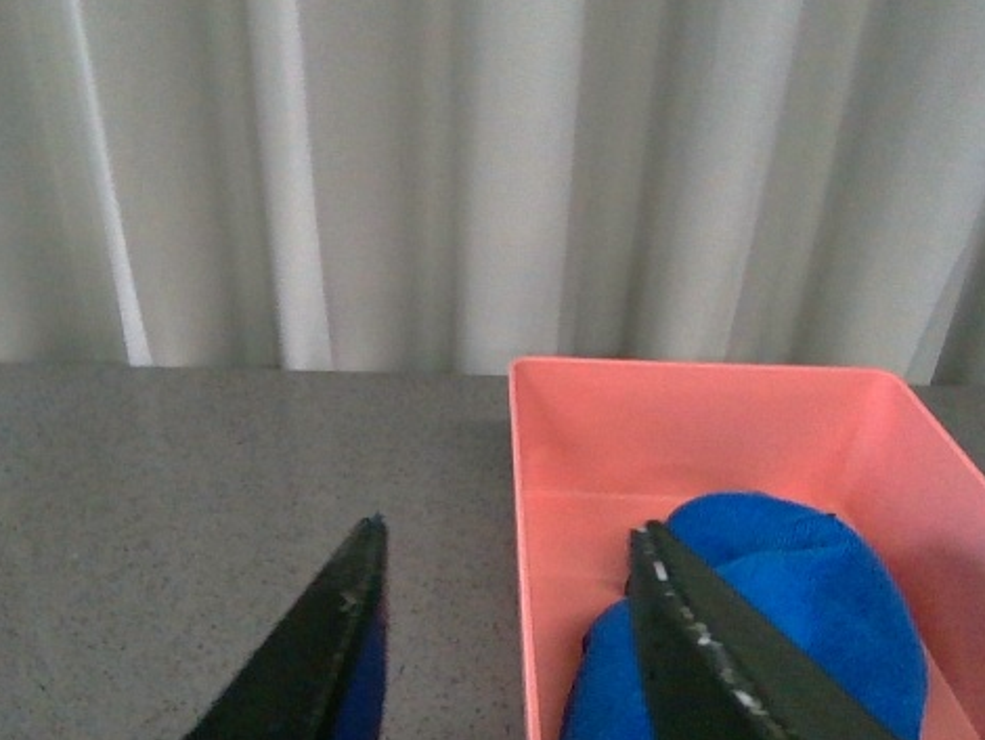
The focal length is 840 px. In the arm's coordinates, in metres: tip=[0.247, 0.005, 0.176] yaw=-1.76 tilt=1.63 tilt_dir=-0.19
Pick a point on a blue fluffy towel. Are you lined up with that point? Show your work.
Blue fluffy towel: pixel (797, 564)
Spot straight below the gripper: below the image
Gap right in the image: about 0.161 m
Gap up in the image: about 0.224 m
Image right, in the arm's axes = (cos(yaw), sin(yaw)) = (cos(-1.76), sin(-1.76)) = (-0.188, -0.982)
Image up, in the arm's axes = (-sin(yaw), cos(yaw)) = (0.982, -0.188)
Move = gap right * image right + gap up * image up = 0.161 * (-0.188, -0.982) + 0.224 * (0.982, -0.188) = (0.190, -0.200) m
Target = tip + move = (0.247, 0.005) + (0.190, -0.200) = (0.437, -0.195) m
Distance to move = sqrt(0.190^2 + (-0.200)^2) = 0.276 m
Lined up (within 0.02 m)? 0.276 >= 0.02, so no
